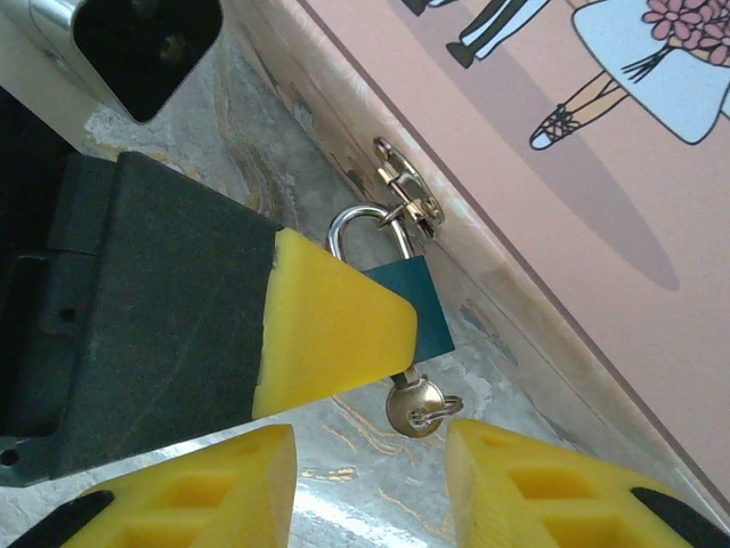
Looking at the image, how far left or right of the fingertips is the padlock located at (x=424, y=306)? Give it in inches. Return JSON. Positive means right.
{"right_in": 0.5}
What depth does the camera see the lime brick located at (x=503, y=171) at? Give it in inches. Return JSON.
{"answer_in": null}
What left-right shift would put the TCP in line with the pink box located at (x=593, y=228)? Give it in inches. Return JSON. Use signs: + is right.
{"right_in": 2.0}
